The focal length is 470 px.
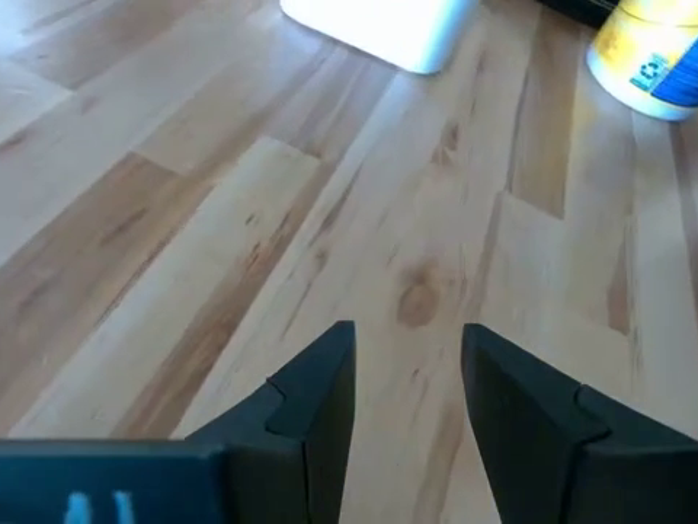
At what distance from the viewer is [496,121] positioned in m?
0.321

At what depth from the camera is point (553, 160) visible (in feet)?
1.022

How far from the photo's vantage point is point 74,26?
270mm

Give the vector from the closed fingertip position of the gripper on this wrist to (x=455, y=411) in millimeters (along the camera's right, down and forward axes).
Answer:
(28, 41, 82)

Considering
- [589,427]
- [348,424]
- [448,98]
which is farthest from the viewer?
[448,98]

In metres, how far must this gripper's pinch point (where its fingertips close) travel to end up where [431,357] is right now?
0.098

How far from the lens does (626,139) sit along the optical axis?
0.354 m

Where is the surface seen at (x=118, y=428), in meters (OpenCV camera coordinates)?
(-0.076, 0.055, 0.159)

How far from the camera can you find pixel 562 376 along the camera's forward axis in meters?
0.077

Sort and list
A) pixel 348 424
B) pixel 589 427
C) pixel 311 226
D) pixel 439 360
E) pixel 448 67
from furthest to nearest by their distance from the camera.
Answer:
pixel 448 67 → pixel 311 226 → pixel 439 360 → pixel 348 424 → pixel 589 427

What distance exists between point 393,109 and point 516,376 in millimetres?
251

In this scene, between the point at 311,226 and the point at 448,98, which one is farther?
the point at 448,98

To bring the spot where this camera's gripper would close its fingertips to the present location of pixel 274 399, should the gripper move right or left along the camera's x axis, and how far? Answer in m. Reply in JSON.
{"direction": "left", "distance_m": 0.027}

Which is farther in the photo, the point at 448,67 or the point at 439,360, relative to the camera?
the point at 448,67

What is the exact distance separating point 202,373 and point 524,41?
0.390 m

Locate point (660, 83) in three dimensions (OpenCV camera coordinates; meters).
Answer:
(0.250, -0.143, 0.363)

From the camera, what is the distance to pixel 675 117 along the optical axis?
38.4 cm

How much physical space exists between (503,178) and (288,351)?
0.178 m

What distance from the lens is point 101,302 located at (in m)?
0.183

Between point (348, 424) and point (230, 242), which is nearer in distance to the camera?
point (348, 424)

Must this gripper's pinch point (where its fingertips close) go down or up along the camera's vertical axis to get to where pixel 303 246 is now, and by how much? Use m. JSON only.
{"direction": "up", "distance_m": 0.027}

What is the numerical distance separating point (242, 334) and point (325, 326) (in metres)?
0.034

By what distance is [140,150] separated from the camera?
0.230 meters

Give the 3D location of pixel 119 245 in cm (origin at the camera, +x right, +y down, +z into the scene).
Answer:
(-9.4, -0.7, 19.8)

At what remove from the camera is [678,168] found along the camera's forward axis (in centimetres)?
34.8

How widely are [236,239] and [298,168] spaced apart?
58 mm

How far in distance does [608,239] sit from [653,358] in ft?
0.257
